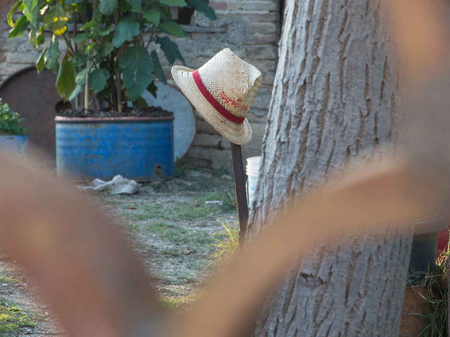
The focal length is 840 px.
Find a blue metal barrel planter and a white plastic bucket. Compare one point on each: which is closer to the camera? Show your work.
Blue metal barrel planter: pixel (115, 146), depth ≈ 426.9 cm
White plastic bucket: pixel (252, 177), depth ≈ 315.4 cm
Compare the depths: 315.4 < 426.9
Closer to the camera: white plastic bucket
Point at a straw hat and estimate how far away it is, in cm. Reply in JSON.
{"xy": [222, 93], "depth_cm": 251.7}
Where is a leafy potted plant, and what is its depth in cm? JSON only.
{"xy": [108, 35], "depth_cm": 440.7}
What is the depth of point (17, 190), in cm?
137.1
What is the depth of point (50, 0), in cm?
443.7
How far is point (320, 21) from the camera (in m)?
2.02
